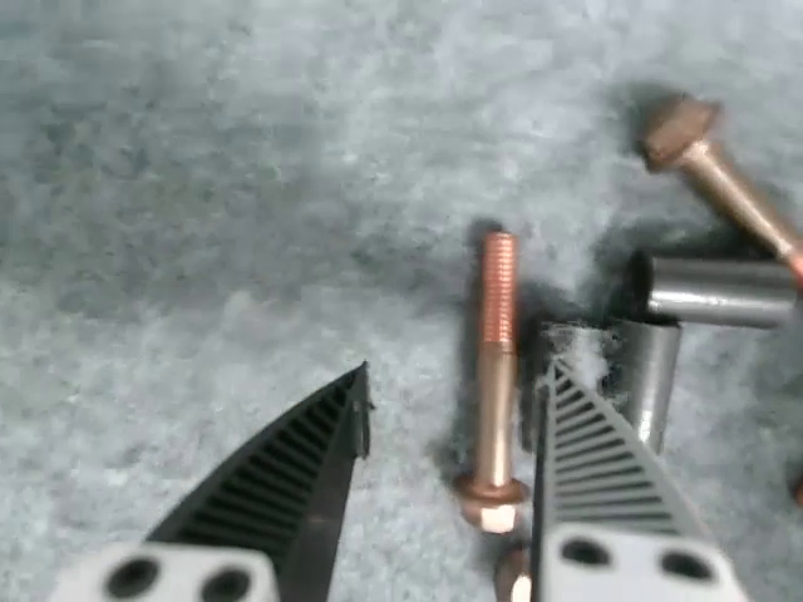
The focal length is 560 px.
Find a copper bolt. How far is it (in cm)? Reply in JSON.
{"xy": [498, 364], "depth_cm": 14.0}
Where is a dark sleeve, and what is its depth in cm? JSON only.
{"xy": [646, 375], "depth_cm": 13.3}
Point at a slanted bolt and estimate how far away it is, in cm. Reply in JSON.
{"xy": [723, 182], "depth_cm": 13.2}
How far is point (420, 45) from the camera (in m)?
0.137
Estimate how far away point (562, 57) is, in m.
0.137
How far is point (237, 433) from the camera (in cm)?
15.1
